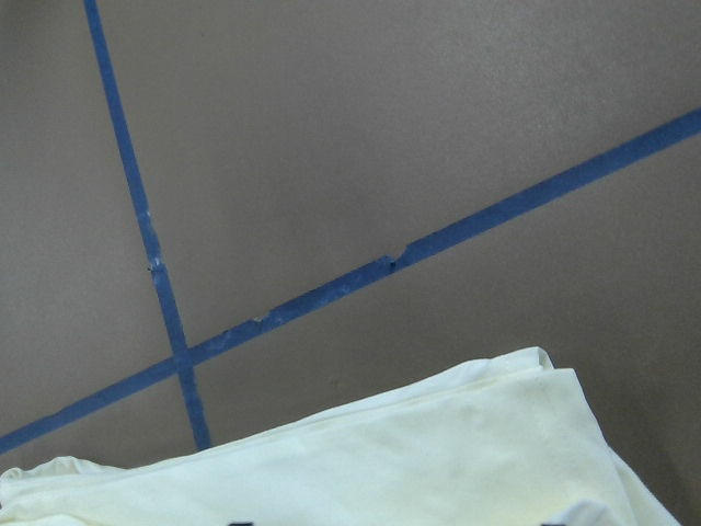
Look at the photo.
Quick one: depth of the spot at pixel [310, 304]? About 25.5 centimetres
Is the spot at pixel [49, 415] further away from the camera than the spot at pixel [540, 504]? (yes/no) Yes
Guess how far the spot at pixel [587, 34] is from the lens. About 23.3 centimetres
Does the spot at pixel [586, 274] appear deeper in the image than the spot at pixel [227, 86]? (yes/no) No
